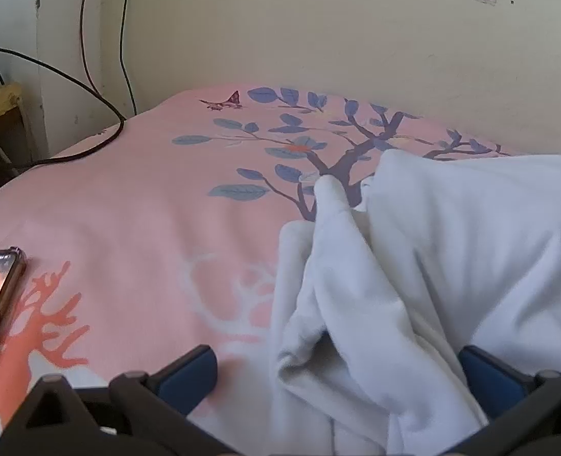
the small white shirt at (475, 269)/the spot at pixel (63, 408) farther from lens	small white shirt at (475, 269)
the spot at pixel (95, 357) distance to camera (cm)	15
distance the pink bedsheet at (138, 228) to the spot at pixel (528, 345) (cm)	22
less depth (the spot at pixel (528, 345) vs the pink bedsheet at (138, 228))	spot at pixel (528, 345)
measured depth of the spot at pixel (473, 67) (cm)	43
Euclidean the spot at pixel (473, 67)–the small white shirt at (475, 269) (cm)	43
distance from the spot at pixel (200, 313) to the spot at pixel (108, 277) (cm)	6
